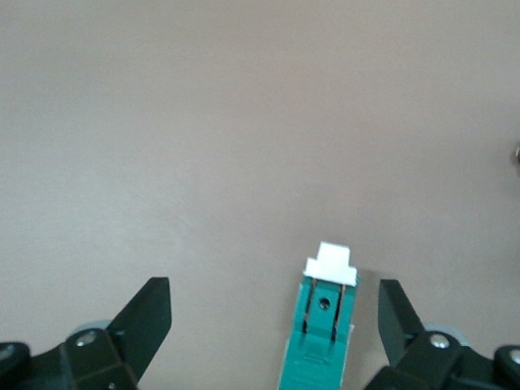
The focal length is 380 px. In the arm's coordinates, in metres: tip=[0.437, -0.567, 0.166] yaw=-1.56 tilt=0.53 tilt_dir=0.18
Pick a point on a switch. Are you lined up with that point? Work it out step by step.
Switch: at (324, 332)
Going straight down, the gripper lands at: (301, 314)
Error right in the picture ≈ 0.016 m
Error up in the picture ≈ -0.012 m
Picture right, in the arm's axes = (cos(yaw), sin(yaw)) = (cos(-1.56), sin(-1.56)) = (0.011, -1.000)
Picture up, in the arm's axes = (-sin(yaw), cos(yaw)) = (1.000, 0.011)
Move = error right · picture right + error up · picture up = 0.016 · (0.011, -1.000) + (-0.012) · (1.000, 0.011) = (-0.012, -0.016) m
New position = tip + move = (0.437, -0.567) + (-0.012, -0.016) = (0.425, -0.583) m
Length of the move = √((-0.012)² + (-0.016)²) = 0.02000 m
Lined up (within 0.02 m)? 0.02000 ≥ 0.02, so no
